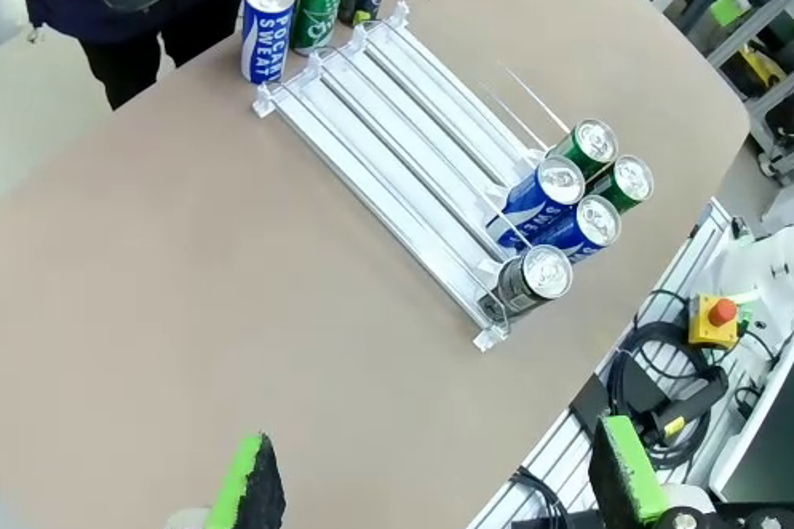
Measured across, the Pepsi can @ column 545, row 195 comes to 5.0 centimeters.
